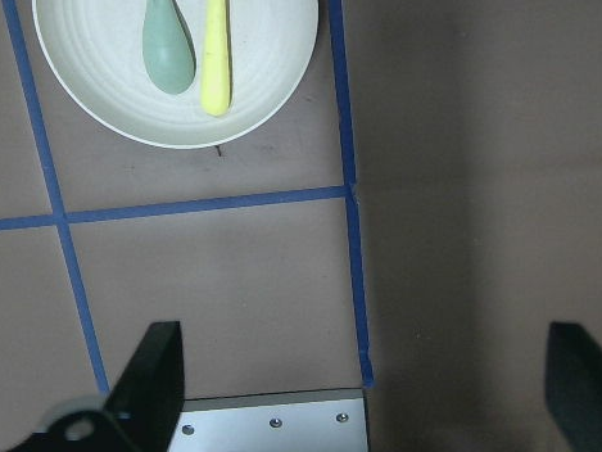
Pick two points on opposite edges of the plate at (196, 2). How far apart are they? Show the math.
Actual size ≈ 20.1 cm
Endpoints: (32, 2), (317, 2)
Apparent size = 317 - 32 = 285 px
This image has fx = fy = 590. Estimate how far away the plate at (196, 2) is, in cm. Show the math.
Distance = focal length × actual size / apparent size = 590 × 20.1 / 285 = 41.6 cm
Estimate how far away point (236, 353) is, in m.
0.523
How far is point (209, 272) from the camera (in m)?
0.500
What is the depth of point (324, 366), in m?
0.526
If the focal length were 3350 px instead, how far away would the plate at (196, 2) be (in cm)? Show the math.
Distance = focal length × actual size / apparent size = 3350 × 20.1 / 285 = 236.3 cm
